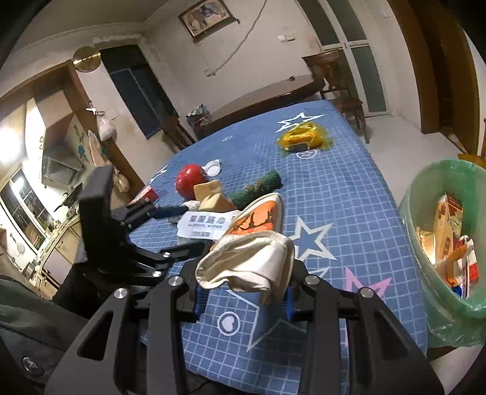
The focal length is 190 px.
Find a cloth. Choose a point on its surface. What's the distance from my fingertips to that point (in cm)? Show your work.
Where the fingertips would meet: at (247, 252), depth ≈ 12.9 cm
Cloth: at (254, 262), depth ≈ 7.6 cm
Ahead = object depth - fingertip depth = 7.6 - 12.9 = -5.3 cm
Right of the fingertips ≈ 0.3 cm
Down from the fingertips ≈ -1.1 cm
Straight-line distance = √(ahead² + right² + down²) = √((-5.3)² + 0.3² + (-1.1)²) = 5.4 cm
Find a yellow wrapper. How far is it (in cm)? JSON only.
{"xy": [306, 136], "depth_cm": 31.9}
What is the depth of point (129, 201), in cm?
158.2
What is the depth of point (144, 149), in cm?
152.8
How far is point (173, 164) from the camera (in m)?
0.726
